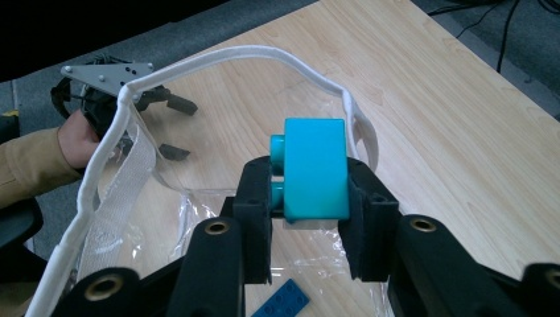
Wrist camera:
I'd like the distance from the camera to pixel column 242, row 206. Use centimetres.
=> 7.4 cm.
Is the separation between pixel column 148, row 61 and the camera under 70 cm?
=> No.
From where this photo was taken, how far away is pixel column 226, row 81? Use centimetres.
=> 46.4 cm.
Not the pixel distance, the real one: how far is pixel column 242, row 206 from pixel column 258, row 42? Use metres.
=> 0.476 m.
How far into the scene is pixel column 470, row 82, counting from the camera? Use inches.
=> 16.8 in.
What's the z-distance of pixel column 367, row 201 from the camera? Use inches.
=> 3.0 in.
